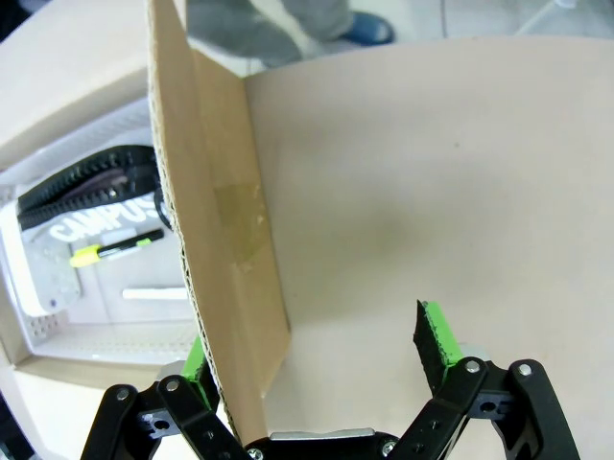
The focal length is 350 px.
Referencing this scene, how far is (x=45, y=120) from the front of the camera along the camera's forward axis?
0.241 m

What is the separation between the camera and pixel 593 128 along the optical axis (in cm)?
24.1

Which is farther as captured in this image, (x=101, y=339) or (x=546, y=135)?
(x=101, y=339)

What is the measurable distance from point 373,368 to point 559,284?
20.6cm

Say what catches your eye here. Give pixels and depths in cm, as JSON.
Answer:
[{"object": "yellow pen", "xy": [115, 248], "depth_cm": 33.4}, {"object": "pouch", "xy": [91, 196], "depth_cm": 25.4}]

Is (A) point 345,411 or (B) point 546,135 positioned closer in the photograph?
(B) point 546,135

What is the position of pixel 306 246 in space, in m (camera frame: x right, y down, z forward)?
(-0.001, 0.009, 0.315)

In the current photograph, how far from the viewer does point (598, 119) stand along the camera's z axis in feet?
0.780

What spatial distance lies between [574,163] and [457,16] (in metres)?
1.079

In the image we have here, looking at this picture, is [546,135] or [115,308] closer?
[546,135]

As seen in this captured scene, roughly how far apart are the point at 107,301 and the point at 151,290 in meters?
0.076

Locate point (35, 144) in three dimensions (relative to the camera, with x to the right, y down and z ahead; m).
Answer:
(-0.297, -0.101, 0.287)

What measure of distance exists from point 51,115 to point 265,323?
0.265 meters

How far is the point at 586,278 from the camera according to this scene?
268 mm

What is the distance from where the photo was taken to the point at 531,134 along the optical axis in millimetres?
258

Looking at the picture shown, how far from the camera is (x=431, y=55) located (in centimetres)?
26.2

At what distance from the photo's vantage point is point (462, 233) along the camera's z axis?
0.287 metres

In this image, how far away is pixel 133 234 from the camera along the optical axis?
341 mm
